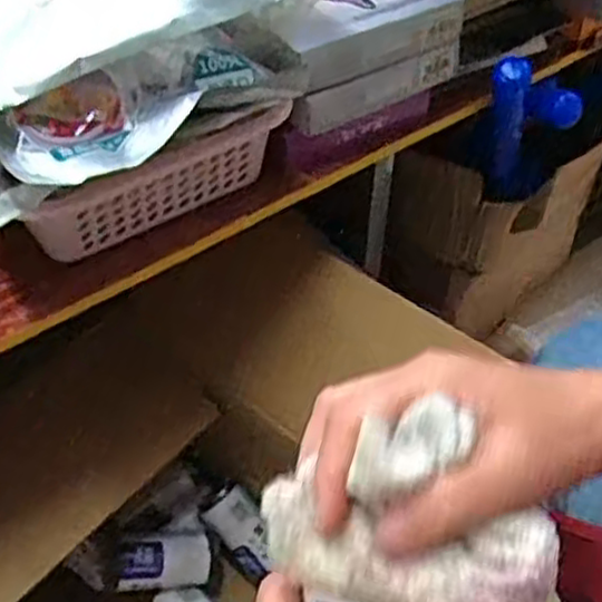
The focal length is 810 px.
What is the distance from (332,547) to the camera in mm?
308

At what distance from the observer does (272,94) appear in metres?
0.540

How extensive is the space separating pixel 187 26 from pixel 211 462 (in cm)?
55.2

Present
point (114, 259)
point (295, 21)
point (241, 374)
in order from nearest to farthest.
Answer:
point (295, 21) < point (114, 259) < point (241, 374)

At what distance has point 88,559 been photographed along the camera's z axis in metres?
0.862

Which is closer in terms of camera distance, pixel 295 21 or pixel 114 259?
pixel 295 21

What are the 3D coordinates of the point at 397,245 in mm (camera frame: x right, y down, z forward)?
(122, -70, 1009)

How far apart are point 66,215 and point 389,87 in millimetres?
266

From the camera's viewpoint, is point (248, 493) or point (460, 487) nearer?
point (460, 487)

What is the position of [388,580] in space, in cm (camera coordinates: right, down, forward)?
(3.3, 10.2, 30.4)

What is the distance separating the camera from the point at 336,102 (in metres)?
0.606

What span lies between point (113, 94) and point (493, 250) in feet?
2.002

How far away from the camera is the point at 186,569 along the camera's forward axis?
87.0cm

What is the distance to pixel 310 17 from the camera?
576mm

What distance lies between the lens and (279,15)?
0.566m

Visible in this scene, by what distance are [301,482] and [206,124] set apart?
11.04 inches

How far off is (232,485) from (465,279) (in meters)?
0.394

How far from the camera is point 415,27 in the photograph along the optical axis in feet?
1.949

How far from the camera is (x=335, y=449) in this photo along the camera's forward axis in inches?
12.43

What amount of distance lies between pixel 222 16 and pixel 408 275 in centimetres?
60.7

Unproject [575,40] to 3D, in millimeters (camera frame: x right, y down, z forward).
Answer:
(265, -251, 749)

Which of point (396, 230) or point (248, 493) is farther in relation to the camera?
point (396, 230)

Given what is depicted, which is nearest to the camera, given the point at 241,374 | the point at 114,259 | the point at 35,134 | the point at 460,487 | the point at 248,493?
the point at 460,487
